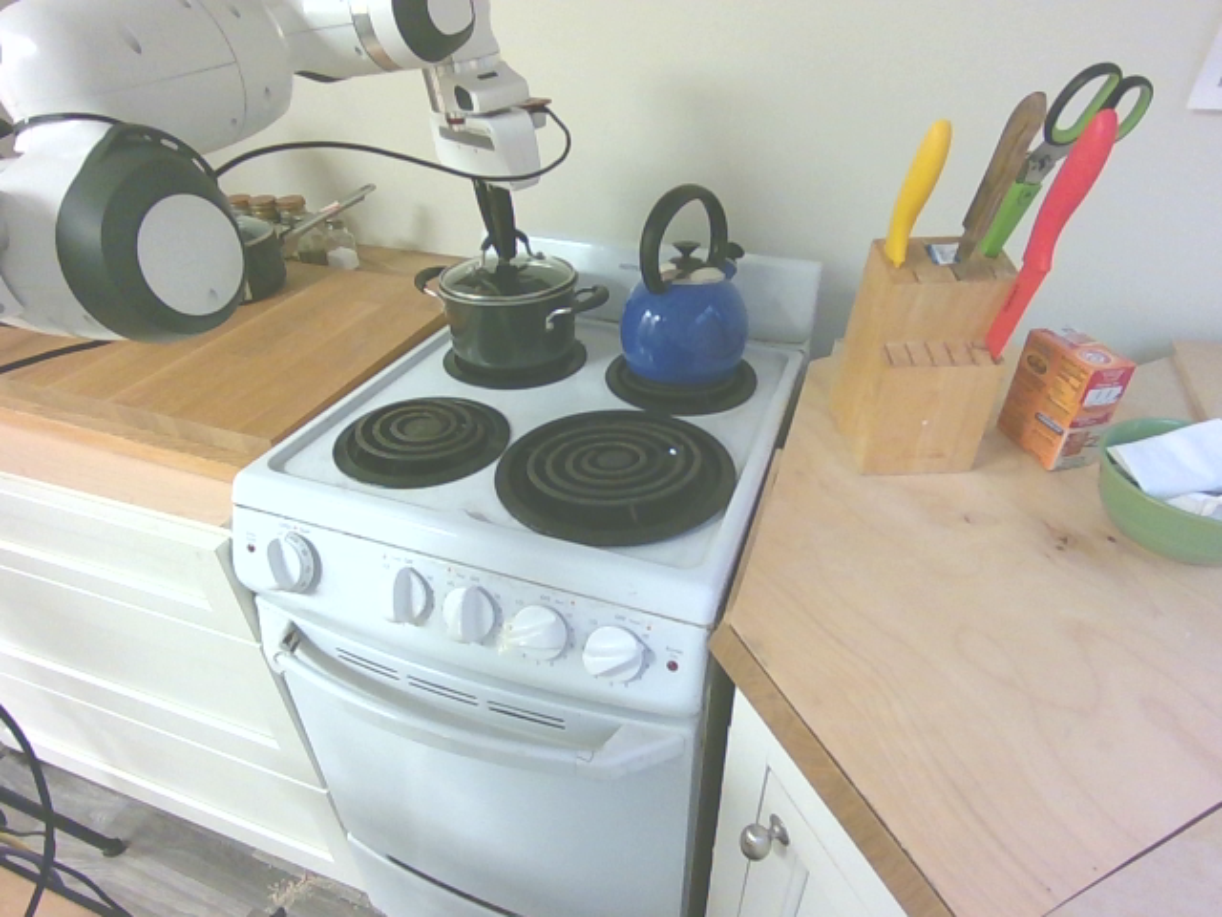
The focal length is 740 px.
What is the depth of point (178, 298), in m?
0.416
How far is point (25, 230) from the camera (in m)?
0.397
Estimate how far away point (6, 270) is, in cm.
40.9
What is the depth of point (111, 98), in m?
0.425
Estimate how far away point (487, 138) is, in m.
0.782
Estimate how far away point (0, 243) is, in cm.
40.4
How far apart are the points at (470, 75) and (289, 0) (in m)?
0.172
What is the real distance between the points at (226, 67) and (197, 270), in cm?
15.8
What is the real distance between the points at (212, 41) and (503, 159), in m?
0.327
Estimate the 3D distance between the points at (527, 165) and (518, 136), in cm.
2.9
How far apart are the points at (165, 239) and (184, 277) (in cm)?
2.2
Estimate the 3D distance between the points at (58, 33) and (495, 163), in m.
0.427
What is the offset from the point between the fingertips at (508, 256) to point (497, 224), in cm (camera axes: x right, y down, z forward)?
-0.8, -2.7, -4.2
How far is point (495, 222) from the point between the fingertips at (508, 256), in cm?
5.1
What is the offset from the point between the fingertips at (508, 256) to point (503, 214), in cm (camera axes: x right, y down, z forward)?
-0.1, -3.7, -4.4
